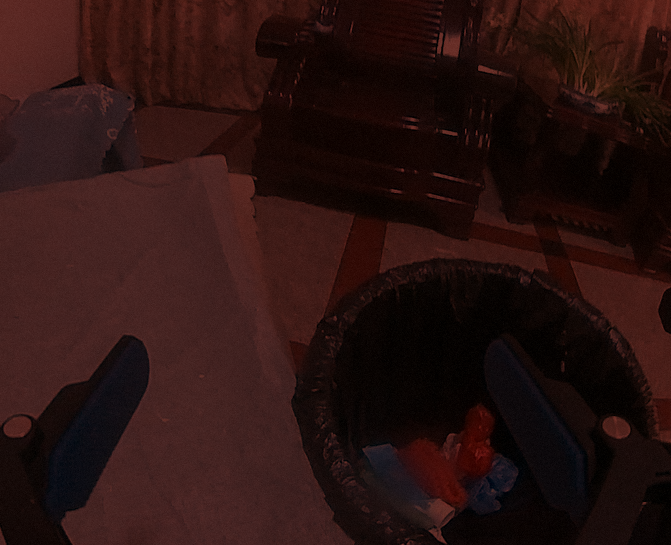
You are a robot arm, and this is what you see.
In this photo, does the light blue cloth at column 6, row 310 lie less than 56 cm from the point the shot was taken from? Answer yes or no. Yes
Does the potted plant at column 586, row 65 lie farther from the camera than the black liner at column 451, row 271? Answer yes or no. Yes
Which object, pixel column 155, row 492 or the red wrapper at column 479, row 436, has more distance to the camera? The red wrapper at column 479, row 436, by depth.
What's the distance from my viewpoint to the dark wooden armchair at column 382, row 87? Maybe 158.4 cm.
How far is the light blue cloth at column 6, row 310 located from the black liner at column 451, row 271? Just about 47.6 cm.
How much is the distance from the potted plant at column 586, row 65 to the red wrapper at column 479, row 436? 148.3 cm
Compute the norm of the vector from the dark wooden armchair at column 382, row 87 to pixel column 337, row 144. Somewhere around 46.4 cm.
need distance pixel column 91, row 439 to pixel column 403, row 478 roughly 44.8 cm
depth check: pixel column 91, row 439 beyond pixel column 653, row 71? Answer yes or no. No
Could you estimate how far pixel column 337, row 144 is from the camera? 132.3 cm, roughly.
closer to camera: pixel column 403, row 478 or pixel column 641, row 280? Pretty sure it's pixel column 403, row 478.
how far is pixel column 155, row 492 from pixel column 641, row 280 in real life Best guess: 177.5 cm.
